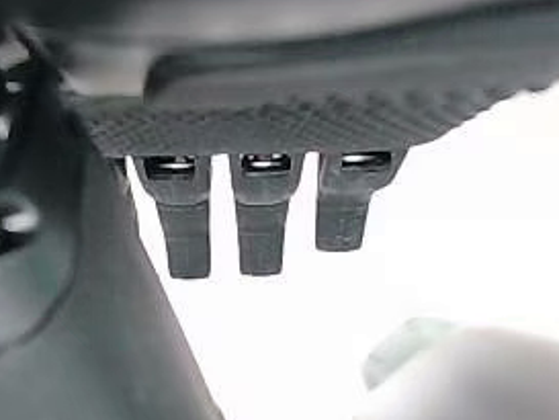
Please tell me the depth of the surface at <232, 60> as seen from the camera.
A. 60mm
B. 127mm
A
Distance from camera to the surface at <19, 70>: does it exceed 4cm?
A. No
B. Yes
B
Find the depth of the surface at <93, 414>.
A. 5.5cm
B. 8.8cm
A
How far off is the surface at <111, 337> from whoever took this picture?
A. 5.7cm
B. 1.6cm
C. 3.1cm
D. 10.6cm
A
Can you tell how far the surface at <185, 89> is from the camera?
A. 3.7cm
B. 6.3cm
B
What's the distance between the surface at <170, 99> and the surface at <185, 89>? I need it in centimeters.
0.3cm
